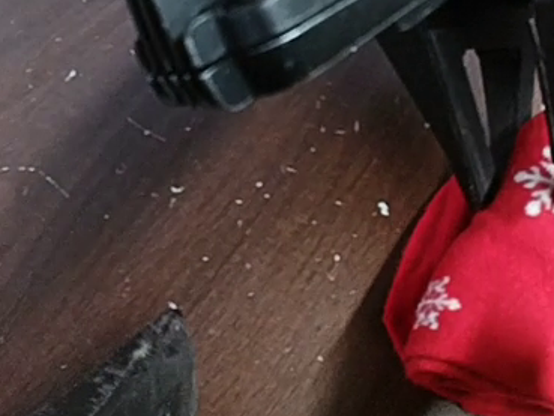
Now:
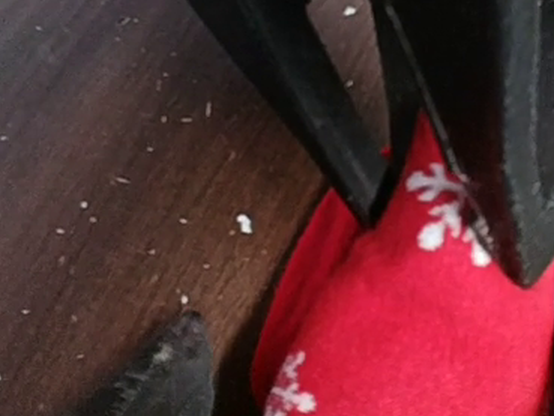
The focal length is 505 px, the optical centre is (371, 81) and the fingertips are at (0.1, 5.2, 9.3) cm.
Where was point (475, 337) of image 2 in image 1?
out of view
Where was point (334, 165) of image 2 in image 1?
[467, 162]
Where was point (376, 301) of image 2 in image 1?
[496, 246]
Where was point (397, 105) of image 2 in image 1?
[497, 132]
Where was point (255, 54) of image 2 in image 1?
[427, 86]
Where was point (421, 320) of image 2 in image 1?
[525, 259]
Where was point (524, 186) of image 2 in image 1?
out of view
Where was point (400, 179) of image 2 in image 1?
[507, 176]
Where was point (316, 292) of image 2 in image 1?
[442, 248]
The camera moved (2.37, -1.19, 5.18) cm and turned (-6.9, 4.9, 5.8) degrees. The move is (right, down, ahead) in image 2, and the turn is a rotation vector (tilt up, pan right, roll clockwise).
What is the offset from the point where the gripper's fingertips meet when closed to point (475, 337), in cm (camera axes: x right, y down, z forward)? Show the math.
In image 1: out of view, so can't triangulate
Depth ≈ 7.4 cm
Right of the camera ≈ 1.7 cm
Down from the camera ≈ 4.2 cm
Offset = (right, down, depth) − fingertips = (1.7, 4.2, 7.4) − (0.1, 5.2, 9.3) = (1.6, -1.0, -1.9) cm
Would the fingertips close on that exact spot? maybe
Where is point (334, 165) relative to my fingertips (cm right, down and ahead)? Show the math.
In image 1: (467, 162)
Lens distortion: small
Corrected for the turn = (467, 162) rotated by (6.9, -4.9, -5.8) degrees = (427, 92)
Shift in x = 427 − 334 = 93 px
Pixels from centre = 427 − 371 = 56 px
Depth = (focal length × move right − pixels from centre × move ahead) ÷ shift = (505 × 2.37 − 56 × 5.18) ÷ 93 = (1196.85 − 290.08) ÷ 93 = 906.77 ÷ 93 = 9.8 cm
Right of the camera = (x − centre x) × depth ÷ focal length = (334 − 371) × 9.8 ÷ 505 = -0.7 cm
Down from the camera = (y − centre y) × depth ÷ focal length = (165 − 81) × 9.8 ÷ 505 = 1.6 cm
Offset = (right, down, depth) − fingertips = (-0.7, 1.6, 9.8) − (0.1, 5.2, 9.3) = (-0.8, -3.6, 0.5) cm
Would the fingertips close on that exact spot? no
